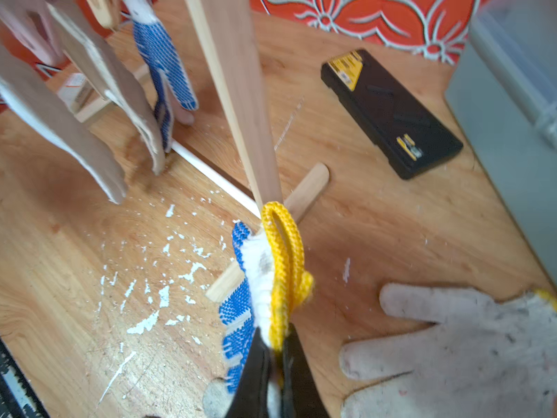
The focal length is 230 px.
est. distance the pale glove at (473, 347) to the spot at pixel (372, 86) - 34.7 cm
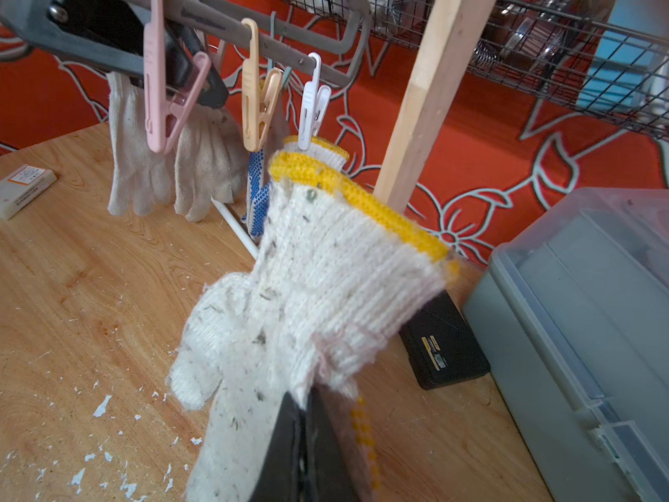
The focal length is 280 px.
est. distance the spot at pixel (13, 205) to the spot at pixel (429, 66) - 56.5 cm
